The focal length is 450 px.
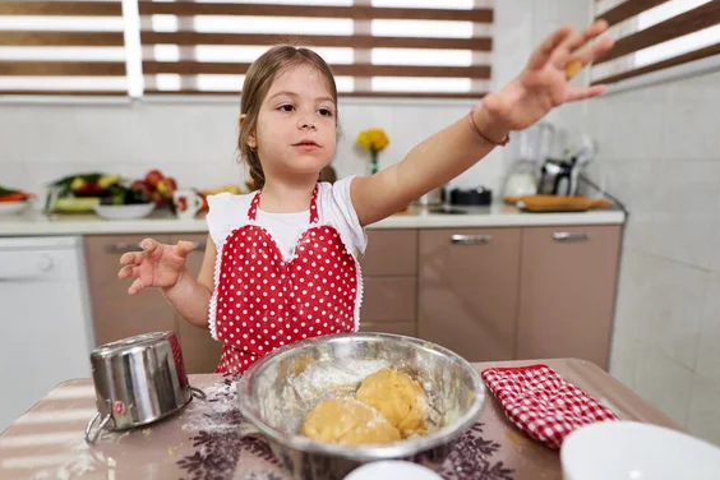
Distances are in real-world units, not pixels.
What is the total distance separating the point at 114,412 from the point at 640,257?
1.76 m

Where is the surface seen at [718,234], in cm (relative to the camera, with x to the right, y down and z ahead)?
(103, -2, 131)

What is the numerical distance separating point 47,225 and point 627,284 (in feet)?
7.09

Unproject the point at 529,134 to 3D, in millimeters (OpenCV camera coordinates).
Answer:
(802, -500, 2155)

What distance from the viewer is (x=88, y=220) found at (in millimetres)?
1642

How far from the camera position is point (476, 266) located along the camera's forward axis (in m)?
1.76

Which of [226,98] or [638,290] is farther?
[226,98]

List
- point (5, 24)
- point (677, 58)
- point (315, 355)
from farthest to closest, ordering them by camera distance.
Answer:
point (5, 24) → point (677, 58) → point (315, 355)

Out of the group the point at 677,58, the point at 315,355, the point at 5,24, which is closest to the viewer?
the point at 315,355

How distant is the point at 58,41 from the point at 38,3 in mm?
156

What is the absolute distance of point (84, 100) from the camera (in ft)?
6.44

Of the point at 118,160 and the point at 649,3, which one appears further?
the point at 118,160

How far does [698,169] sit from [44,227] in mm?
2152

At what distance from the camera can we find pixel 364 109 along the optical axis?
2147 mm

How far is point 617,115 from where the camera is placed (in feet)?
5.91

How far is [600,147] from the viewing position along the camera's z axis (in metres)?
1.91

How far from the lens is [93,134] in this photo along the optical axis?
6.60 feet

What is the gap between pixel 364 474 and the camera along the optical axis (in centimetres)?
36

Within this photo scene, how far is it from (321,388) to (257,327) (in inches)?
10.9

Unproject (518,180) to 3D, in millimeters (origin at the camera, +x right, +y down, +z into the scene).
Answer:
(726, -271, 2073)

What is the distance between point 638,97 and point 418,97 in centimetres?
90

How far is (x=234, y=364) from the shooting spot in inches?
32.9

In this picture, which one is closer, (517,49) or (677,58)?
(677,58)
